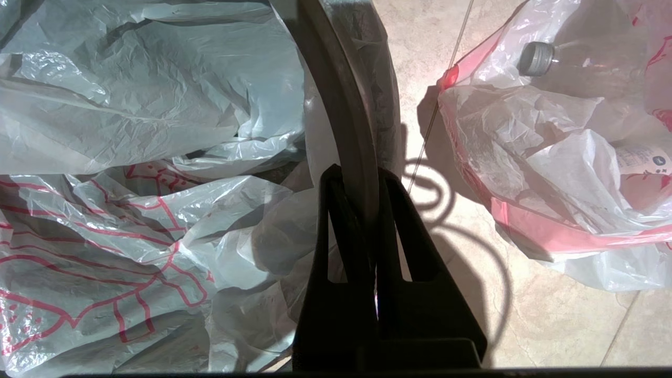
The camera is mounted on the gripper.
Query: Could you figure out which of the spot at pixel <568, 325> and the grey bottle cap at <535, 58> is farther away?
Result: The spot at pixel <568, 325>, I'd say.
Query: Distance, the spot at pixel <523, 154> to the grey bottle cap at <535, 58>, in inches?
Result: Best guess: 6.9 in.
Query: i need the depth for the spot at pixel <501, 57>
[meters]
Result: It's 0.308 m away.
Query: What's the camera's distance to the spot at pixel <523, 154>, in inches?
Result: Around 6.5 in.
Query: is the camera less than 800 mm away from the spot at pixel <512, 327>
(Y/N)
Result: Y
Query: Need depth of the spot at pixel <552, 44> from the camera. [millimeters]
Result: Maybe 289 mm.
